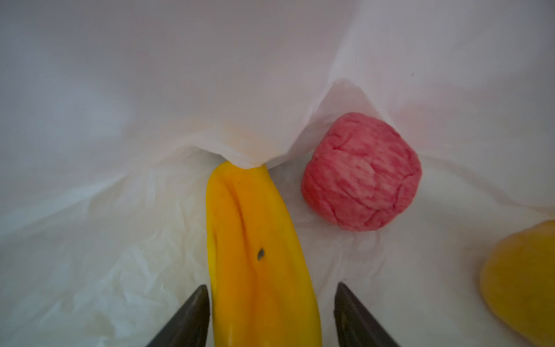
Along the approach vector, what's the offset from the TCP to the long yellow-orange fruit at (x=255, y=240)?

1.4 cm

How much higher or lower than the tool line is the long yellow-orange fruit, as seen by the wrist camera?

up by 1.8 cm

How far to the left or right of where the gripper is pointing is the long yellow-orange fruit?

left by 1.0 cm

